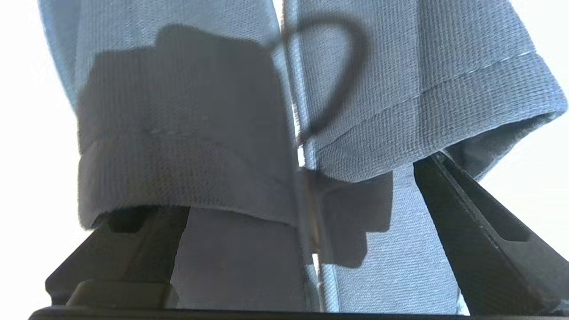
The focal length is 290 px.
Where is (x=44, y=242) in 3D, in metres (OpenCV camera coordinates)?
(-0.127, 0.042, 0.148)

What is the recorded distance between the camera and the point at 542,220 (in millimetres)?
167

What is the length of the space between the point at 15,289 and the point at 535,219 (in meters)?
0.293

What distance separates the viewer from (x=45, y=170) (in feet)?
0.469

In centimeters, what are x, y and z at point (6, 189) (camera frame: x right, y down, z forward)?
(-14.2, 1.3, 14.3)

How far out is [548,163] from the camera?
162 millimetres

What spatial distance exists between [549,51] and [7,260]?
1.004 ft

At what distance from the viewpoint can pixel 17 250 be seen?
0.486ft

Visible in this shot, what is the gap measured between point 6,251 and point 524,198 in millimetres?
285

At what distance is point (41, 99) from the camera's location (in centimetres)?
13.8

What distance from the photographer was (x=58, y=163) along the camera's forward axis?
5.63 inches

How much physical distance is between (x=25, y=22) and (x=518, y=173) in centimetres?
26.4

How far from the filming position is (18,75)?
136 mm

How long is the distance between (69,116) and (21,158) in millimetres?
33

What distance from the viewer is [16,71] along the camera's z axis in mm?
135

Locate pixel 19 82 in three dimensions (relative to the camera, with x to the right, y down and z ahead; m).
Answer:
(-0.128, -0.038, 0.136)

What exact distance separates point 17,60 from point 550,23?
10.50 inches

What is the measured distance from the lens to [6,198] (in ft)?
0.472
